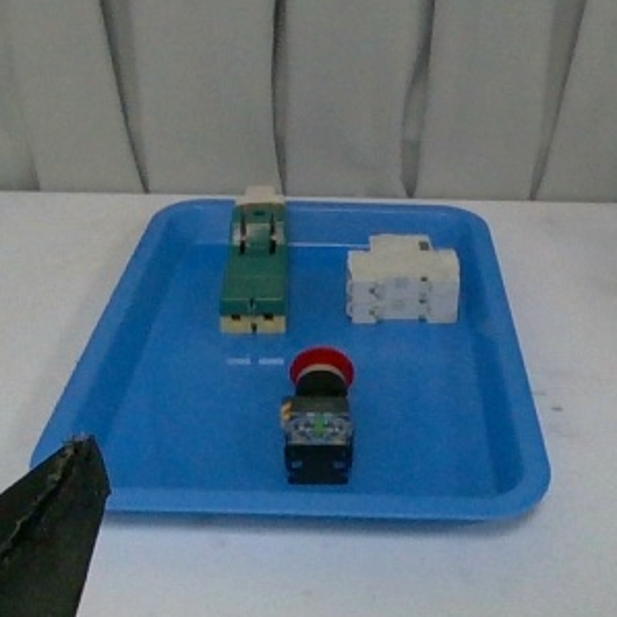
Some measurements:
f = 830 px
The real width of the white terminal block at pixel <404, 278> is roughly 75 mm.
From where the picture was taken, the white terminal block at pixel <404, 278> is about 568 mm away.
